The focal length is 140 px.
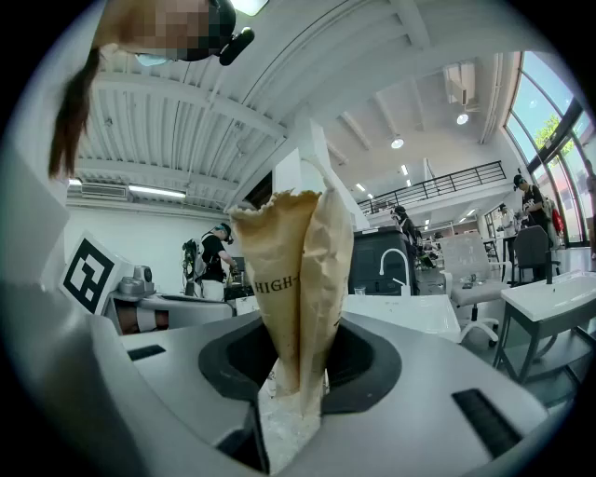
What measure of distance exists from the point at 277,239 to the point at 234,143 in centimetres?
253.6

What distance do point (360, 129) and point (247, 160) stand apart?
15.115ft

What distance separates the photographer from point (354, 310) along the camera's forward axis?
0.873 metres

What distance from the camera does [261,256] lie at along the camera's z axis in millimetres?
66

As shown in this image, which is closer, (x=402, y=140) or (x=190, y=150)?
(x=190, y=150)

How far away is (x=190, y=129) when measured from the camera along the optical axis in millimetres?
1385

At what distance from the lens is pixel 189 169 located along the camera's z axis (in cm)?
212.7

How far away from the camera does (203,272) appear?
4.348 ft

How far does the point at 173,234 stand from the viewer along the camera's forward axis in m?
2.956

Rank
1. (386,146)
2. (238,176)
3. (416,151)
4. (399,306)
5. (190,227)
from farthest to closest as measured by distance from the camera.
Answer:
(386,146) → (416,151) → (190,227) → (238,176) → (399,306)

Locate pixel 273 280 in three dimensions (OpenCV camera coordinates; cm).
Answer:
(-1.3, 2.0, 6.5)

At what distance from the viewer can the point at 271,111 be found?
55.28 inches

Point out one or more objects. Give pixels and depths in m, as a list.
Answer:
- brown paper packet (293,279): 0.068 m

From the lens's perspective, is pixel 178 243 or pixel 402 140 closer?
pixel 178 243

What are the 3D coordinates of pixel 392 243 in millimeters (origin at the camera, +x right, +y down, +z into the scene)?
(758, 36, 1029)

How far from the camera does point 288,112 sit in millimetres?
1439

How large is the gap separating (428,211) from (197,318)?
625.0cm

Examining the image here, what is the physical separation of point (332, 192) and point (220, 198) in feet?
13.627
